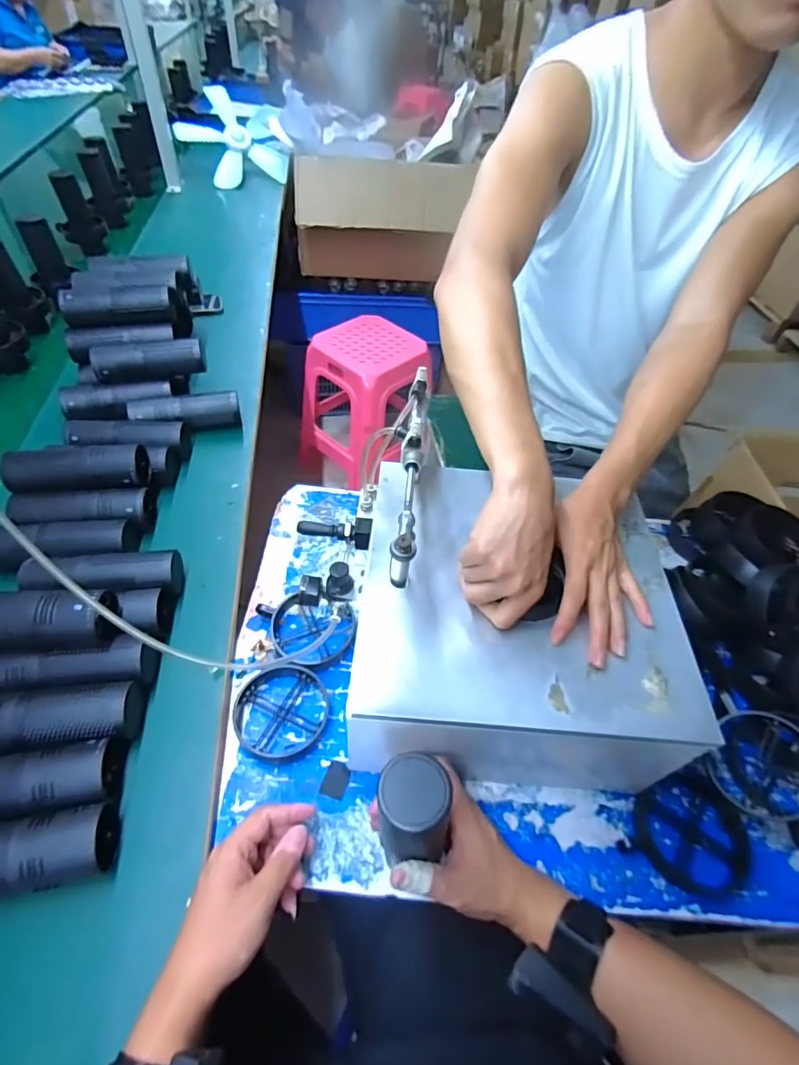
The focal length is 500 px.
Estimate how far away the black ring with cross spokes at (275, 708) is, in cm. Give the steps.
Endpoints: (281, 665), (281, 762)
True span ~ 10.3 cm
Span in pixels = 762 - 665 = 97 px
Depth = focal length * true span / span in pixels = 500 * 10.3 / 97 = 53.1 cm
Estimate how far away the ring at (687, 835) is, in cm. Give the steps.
Endpoints: (697, 775), (696, 896)
True span ~ 11.5 cm
Span in pixels = sqrt((697 - 696)**2 + (896 - 775)**2) = 121 px
Depth = focal length * true span / span in pixels = 500 * 11.5 / 121 = 47.5 cm
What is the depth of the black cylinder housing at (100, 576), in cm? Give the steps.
Endpoints: (20, 567), (184, 575)
True span ~ 19.1 cm
Span in pixels = sqrt((184 - 20)**2 + (575 - 567)**2) = 164 px
Depth = focal length * true span / span in pixels = 500 * 19.1 / 164 = 58.2 cm
